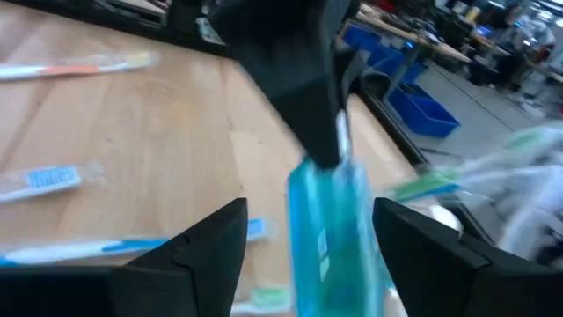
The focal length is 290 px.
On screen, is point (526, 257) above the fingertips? No.
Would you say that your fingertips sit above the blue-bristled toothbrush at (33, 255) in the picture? Yes.
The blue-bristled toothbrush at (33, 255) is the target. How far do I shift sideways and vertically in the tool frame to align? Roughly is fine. Move the gripper 17 cm left and 6 cm down.
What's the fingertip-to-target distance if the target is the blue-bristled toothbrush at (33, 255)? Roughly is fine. My estimate: 18 cm.
